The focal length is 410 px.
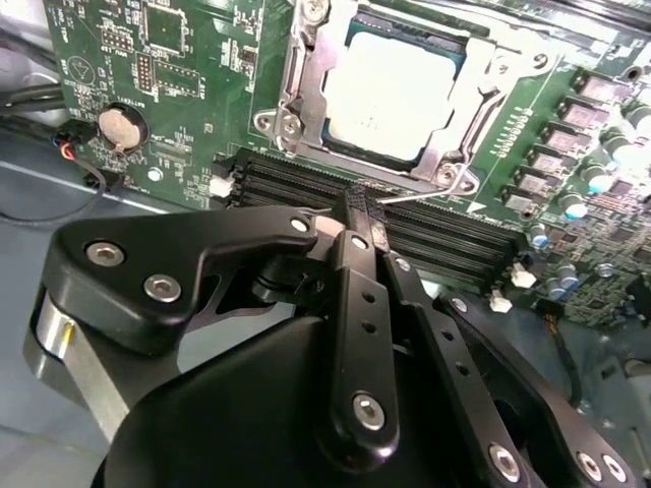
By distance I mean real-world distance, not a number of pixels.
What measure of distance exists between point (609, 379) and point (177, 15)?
24.1cm

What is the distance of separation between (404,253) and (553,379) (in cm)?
9.3

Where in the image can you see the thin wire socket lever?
(415, 197)

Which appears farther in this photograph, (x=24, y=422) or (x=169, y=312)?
(x=24, y=422)

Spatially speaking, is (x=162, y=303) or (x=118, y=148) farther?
(x=118, y=148)

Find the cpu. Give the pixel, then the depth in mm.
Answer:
(390, 94), 152 mm

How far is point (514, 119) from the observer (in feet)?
0.52

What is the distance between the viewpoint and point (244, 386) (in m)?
0.07

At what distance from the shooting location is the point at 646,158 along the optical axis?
15.8 cm

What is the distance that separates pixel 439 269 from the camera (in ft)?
0.70

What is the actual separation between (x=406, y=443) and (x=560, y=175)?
14.6 centimetres

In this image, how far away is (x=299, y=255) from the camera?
0.357 feet

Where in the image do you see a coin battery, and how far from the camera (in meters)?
[121,128], 0.186 meters

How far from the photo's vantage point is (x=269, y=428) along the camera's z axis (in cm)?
6.1

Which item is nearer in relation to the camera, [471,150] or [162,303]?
[162,303]

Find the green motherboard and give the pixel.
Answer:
(173, 60)

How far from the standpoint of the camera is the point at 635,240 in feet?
0.60

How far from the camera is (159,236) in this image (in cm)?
8.2

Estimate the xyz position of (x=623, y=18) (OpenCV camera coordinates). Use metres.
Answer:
(0.096, -0.072, 0.128)

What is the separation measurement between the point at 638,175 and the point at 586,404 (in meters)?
0.10

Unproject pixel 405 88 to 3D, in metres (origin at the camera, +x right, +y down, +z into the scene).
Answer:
(0.030, -0.057, 0.150)
